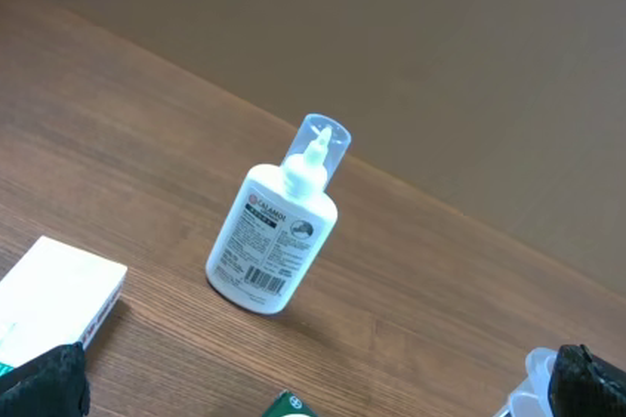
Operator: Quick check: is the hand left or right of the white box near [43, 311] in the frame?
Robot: right
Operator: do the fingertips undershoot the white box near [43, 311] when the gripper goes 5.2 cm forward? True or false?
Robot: true
